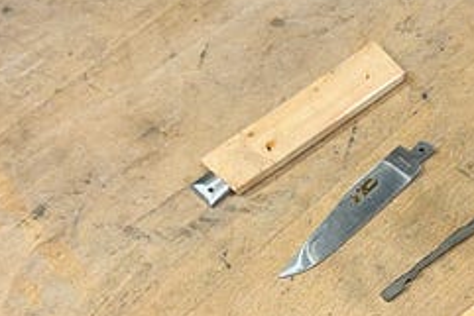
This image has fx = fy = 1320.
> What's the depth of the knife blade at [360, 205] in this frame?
The knife blade at [360, 205] sits 67.2 cm from the camera.
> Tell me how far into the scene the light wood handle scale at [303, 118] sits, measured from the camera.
The distance from the camera to the light wood handle scale at [303, 118] is 68.9 cm.
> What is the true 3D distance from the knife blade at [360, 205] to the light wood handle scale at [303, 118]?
The knife blade at [360, 205] and the light wood handle scale at [303, 118] sit about 5.8 cm from each other.
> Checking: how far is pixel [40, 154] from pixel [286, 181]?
Measured in 3D, the distance from pixel [40, 154] to pixel [286, 181] is 13.2 cm.
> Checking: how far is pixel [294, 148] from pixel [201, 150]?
Straight-line distance, pixel [294, 148] to pixel [201, 150]: 5.0 cm.
